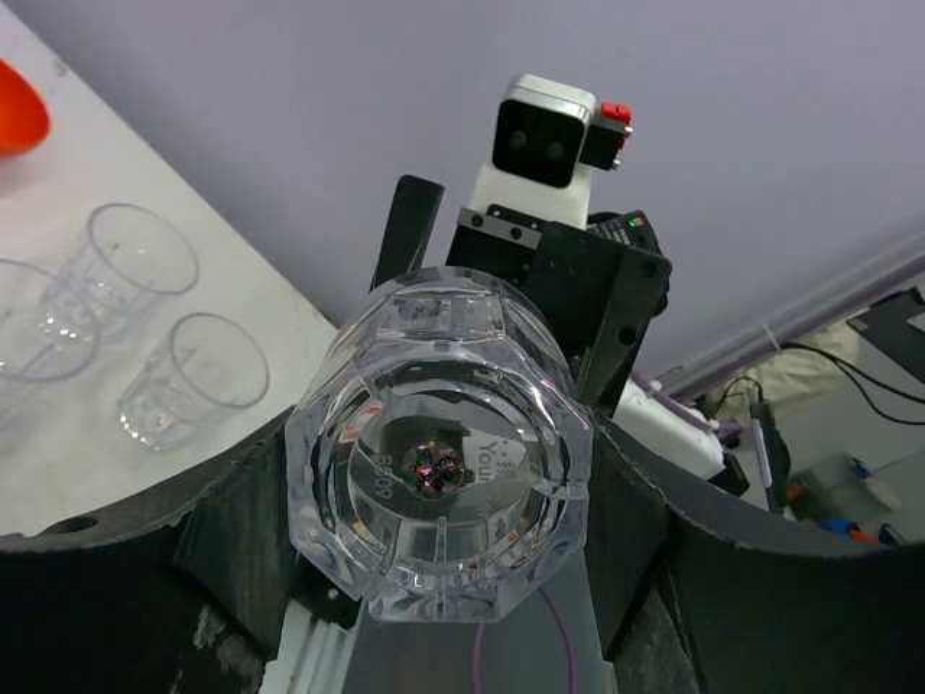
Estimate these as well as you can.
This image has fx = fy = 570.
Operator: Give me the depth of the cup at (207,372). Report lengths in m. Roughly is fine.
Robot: 0.52 metres
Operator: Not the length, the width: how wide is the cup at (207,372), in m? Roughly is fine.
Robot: 0.09 metres
